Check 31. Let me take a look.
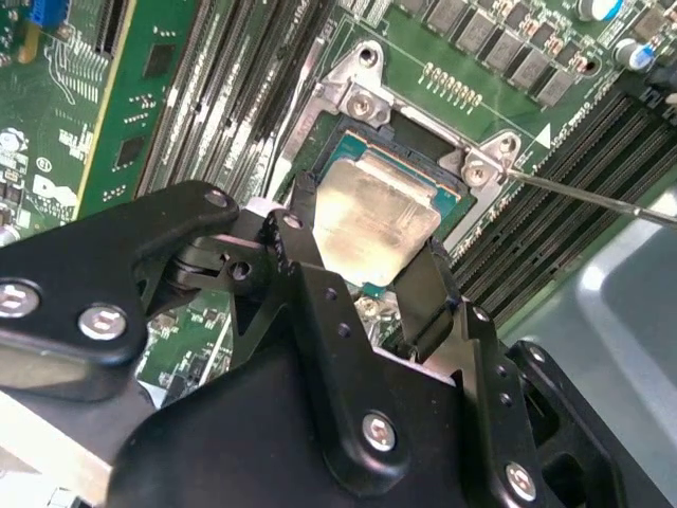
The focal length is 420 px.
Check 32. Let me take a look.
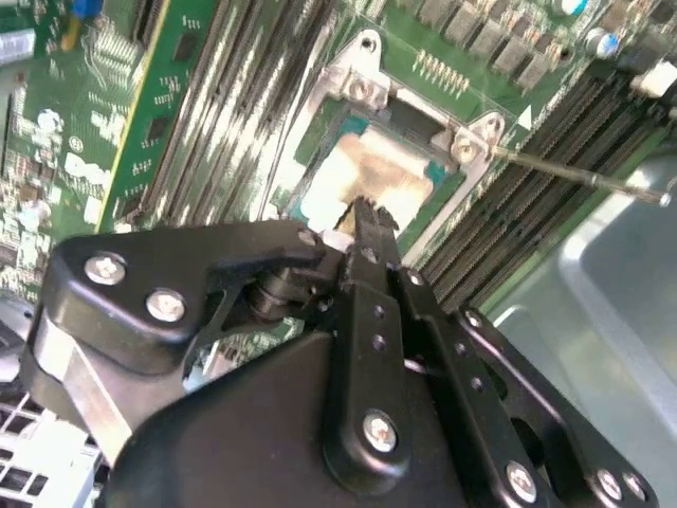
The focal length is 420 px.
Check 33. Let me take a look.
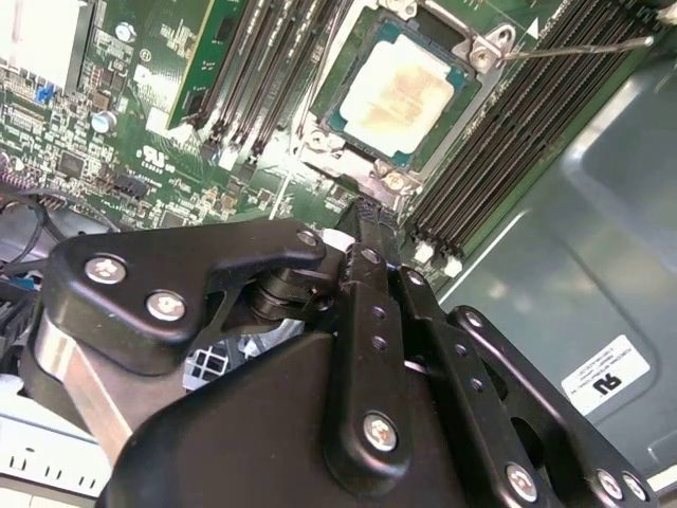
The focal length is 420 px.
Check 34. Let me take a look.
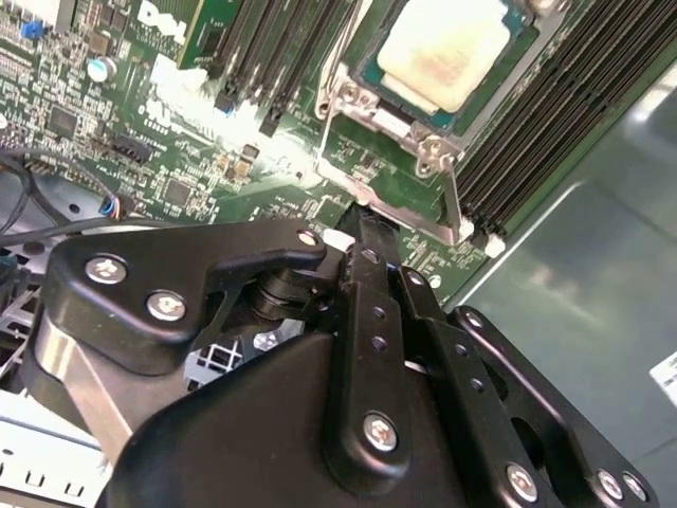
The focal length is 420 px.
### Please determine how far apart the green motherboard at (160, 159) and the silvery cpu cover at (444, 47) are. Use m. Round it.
0.14 meters

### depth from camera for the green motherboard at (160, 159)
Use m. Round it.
0.20 meters

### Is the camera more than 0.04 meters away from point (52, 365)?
yes

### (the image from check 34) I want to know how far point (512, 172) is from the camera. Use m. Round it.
0.20 meters

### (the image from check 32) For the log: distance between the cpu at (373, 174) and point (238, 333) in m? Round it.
0.09 meters

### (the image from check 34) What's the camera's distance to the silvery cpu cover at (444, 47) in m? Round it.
0.17 meters

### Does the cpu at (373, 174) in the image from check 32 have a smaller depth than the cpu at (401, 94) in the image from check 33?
yes

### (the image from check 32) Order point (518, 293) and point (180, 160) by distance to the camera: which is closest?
point (180, 160)

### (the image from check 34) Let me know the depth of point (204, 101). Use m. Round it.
0.19 meters

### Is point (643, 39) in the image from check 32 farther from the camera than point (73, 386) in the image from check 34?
yes

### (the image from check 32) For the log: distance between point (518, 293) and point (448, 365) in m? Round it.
0.13 meters

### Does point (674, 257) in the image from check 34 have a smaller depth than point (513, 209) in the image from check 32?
yes

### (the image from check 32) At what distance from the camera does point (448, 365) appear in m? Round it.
0.09 meters

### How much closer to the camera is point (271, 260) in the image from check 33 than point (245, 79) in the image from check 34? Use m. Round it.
0.08 meters

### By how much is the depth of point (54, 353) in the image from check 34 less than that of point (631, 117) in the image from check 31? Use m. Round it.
0.07 meters

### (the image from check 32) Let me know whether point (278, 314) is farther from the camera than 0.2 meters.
no

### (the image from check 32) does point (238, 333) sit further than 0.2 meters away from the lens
no

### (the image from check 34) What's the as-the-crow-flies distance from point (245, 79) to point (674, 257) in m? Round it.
0.18 meters

